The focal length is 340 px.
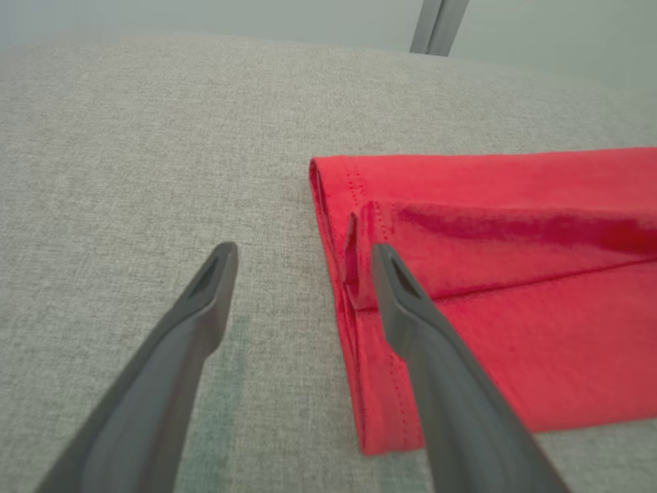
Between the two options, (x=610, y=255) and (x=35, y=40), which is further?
(x=35, y=40)

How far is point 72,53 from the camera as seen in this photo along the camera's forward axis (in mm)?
251

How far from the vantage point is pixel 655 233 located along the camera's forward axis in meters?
0.157

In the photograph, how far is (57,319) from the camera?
113 millimetres

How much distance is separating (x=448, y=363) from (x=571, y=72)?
80.4cm

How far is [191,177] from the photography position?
0.166m

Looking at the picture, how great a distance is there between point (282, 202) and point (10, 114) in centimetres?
19.7

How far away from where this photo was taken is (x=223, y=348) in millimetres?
119

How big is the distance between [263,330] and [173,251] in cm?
5.4

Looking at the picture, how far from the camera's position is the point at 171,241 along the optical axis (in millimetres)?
141

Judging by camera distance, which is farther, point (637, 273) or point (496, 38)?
point (496, 38)

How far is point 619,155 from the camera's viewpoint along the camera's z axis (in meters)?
0.209

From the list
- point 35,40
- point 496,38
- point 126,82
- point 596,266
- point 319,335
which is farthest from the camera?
point 496,38

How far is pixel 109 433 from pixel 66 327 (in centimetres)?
8.5

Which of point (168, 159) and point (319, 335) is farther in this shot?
point (168, 159)

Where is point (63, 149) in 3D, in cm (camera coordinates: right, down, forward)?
(-14.9, -5.5, 16.8)

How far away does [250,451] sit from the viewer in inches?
4.05

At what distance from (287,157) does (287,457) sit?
14.4 centimetres

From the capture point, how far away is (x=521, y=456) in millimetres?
56

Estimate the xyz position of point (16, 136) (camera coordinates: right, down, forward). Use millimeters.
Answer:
(-186, -66, 172)

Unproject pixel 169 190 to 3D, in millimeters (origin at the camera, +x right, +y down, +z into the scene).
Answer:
(-80, -29, 160)

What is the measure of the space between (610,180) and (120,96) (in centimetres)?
31.1

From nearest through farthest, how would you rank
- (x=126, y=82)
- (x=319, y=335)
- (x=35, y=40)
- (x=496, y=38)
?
(x=319, y=335), (x=126, y=82), (x=35, y=40), (x=496, y=38)
